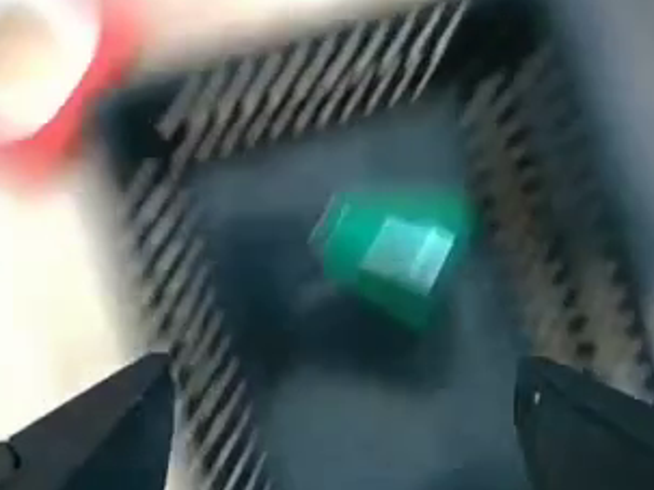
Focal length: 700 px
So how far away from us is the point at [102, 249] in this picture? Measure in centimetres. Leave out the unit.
20.5
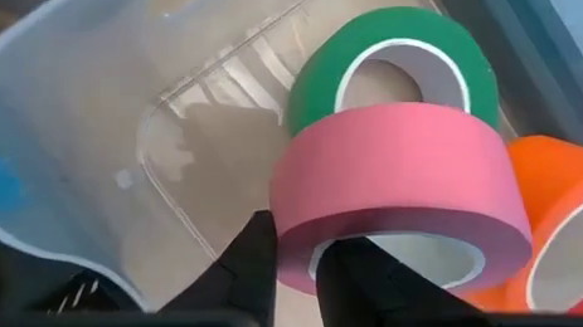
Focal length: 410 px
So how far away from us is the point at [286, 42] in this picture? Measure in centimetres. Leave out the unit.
14.6
